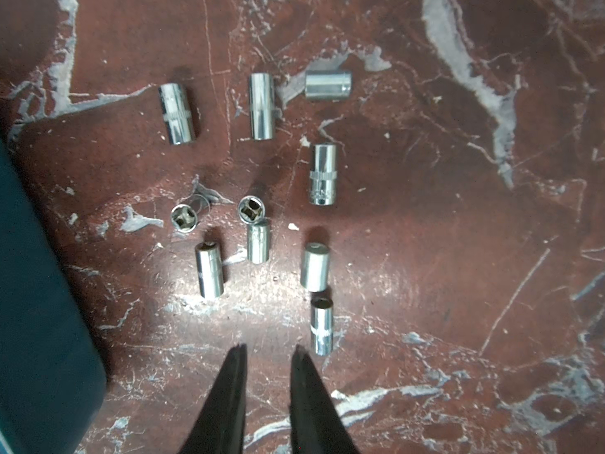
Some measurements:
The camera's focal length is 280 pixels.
Quick one: fingertip distance to the small socket located at (252, 207)?
(a) 8.4 cm
(b) 5.6 cm
Answer:
(b) 5.6 cm
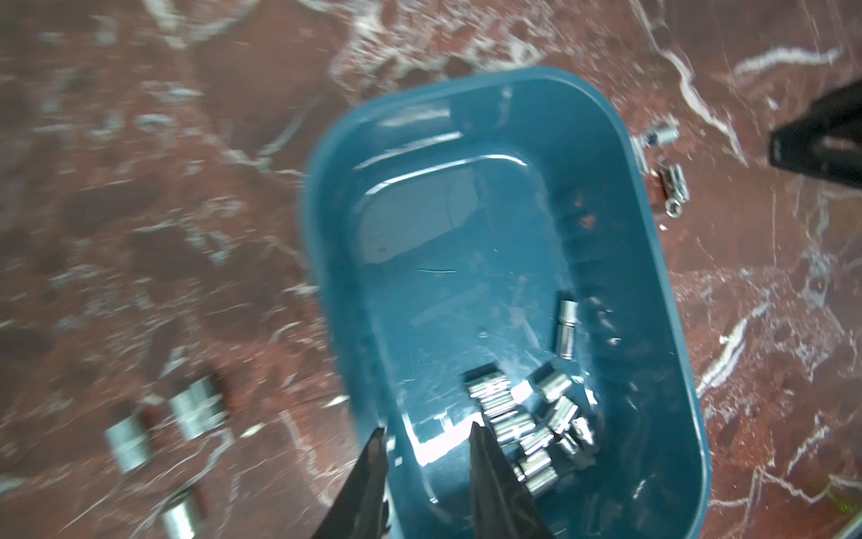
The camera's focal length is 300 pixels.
Quick one: fingertip distance to the shallow teal-blue plastic storage box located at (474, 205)?
(a) 27.5 cm
(b) 14.4 cm
(c) 52.4 cm
Answer:
(b) 14.4 cm
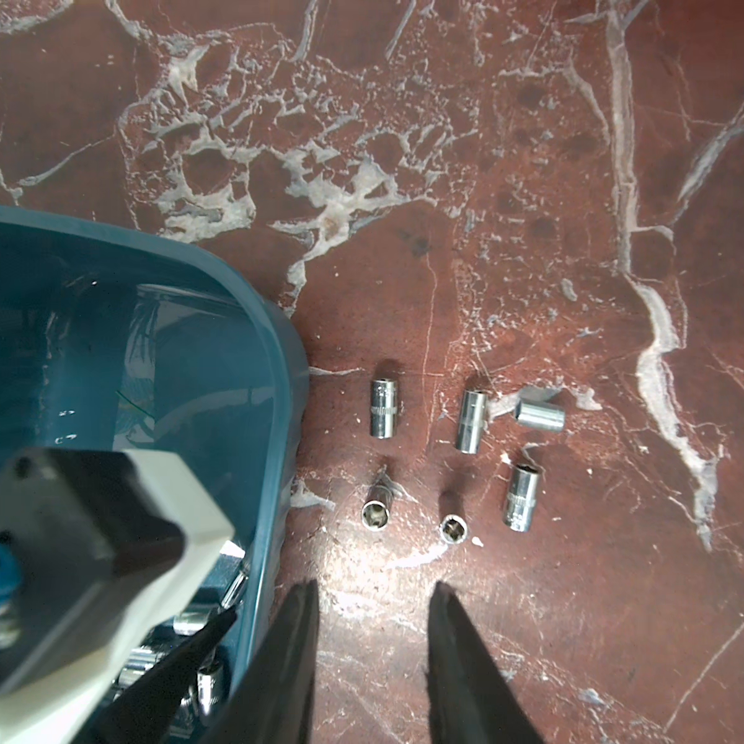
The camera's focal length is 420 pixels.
Quick one: fingertip distance to the shallow teal-blue plastic storage box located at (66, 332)?
(a) 36.2 cm
(b) 21.4 cm
(c) 61.5 cm
Answer:
(b) 21.4 cm
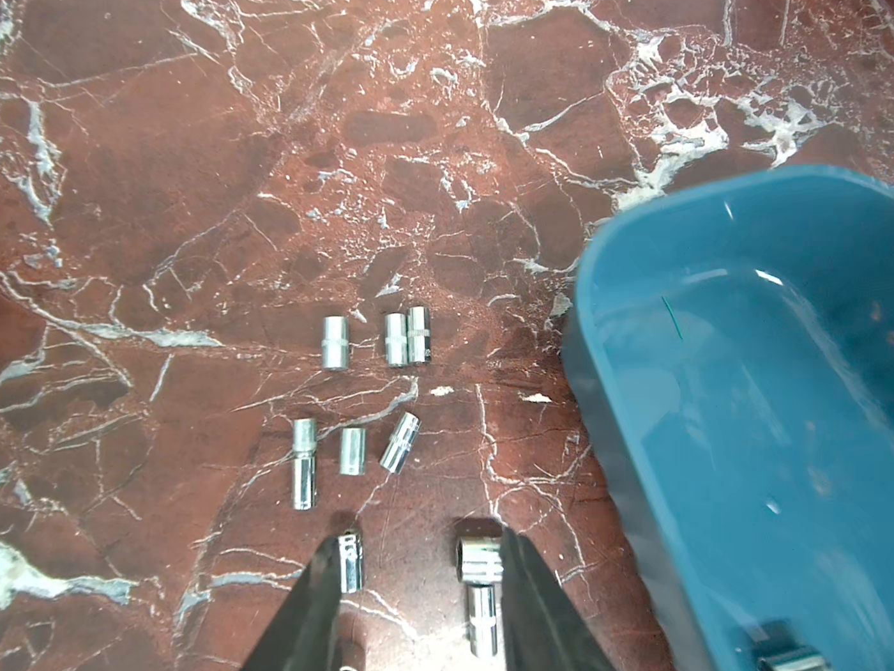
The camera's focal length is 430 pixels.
Quick one: fingertip distance to the small chrome socket located at (409, 425)?
(a) 10.6 cm
(b) 19.1 cm
Answer:
(a) 10.6 cm
